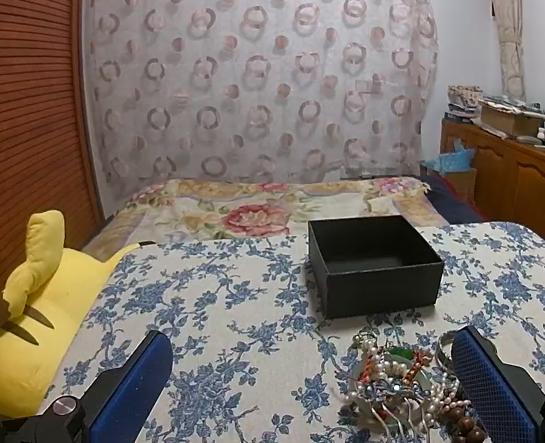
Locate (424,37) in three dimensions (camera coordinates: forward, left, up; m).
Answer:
(1.928, -0.982, 1.254)

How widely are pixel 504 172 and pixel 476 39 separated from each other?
1136 millimetres

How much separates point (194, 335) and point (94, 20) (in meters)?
2.328

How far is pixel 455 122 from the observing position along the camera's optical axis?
205.6 cm

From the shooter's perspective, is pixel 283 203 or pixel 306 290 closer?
pixel 306 290

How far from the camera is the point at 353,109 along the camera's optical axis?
213.7 centimetres

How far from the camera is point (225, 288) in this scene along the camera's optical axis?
412 millimetres

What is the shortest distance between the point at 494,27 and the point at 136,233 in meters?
2.674

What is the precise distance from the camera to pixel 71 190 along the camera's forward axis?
1105 mm

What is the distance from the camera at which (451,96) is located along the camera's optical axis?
210.8 centimetres

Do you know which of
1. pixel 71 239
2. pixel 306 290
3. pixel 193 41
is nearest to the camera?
pixel 306 290

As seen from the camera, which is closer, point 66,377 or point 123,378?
point 123,378

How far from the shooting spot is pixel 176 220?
1.260 meters

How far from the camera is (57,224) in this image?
0.583m

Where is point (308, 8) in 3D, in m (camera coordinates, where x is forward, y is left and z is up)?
(1.874, -0.187, 1.344)

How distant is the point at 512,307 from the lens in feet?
1.064

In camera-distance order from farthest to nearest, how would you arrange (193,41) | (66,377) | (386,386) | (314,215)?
1. (193,41)
2. (314,215)
3. (66,377)
4. (386,386)

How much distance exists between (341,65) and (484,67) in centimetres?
111.1

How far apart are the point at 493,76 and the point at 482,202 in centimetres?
104.7

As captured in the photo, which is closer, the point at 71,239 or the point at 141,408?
the point at 141,408

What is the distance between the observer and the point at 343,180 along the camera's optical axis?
232.6 centimetres

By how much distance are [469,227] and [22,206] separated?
3.570 feet

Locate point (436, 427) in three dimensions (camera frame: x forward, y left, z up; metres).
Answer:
(0.211, -0.123, -0.160)
